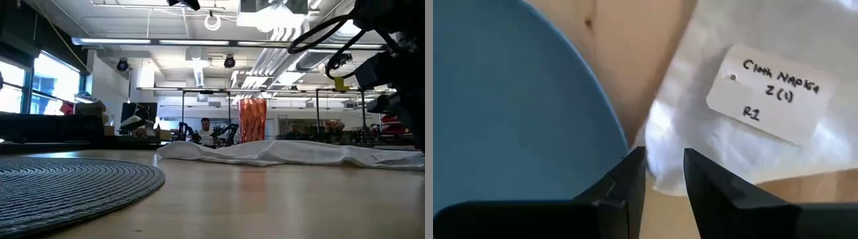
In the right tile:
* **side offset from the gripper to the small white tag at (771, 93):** 5.7cm to the right
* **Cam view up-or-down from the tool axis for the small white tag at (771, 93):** Up
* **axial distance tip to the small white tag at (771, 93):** 1.8cm
